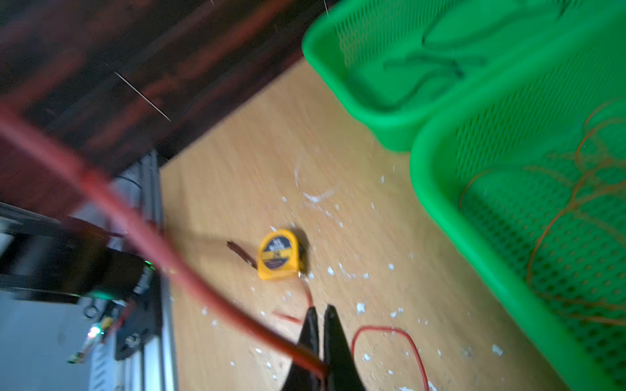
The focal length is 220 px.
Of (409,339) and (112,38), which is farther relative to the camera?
(112,38)

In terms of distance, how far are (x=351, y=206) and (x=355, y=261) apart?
0.225ft

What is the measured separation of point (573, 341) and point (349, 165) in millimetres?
257

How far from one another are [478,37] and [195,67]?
1.794ft

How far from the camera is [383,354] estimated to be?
210 mm

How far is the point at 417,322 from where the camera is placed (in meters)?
0.212

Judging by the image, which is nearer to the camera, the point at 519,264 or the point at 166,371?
the point at 519,264

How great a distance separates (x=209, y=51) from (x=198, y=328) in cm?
50.6

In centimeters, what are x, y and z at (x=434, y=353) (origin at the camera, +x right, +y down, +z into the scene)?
(10.4, 13.6, 19.7)

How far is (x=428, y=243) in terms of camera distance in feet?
0.789

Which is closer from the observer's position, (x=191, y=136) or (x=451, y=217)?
(x=451, y=217)

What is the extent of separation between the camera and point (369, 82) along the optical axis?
0.384m

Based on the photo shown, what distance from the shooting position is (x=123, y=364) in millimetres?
298

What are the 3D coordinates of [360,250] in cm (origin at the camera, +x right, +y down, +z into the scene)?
(4.9, 6.4, 26.3)

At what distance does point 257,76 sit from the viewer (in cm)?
56.1

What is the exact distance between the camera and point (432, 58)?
35.8 cm

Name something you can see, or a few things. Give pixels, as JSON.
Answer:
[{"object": "red cable", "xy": [169, 257]}]

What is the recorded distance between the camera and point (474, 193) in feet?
0.794
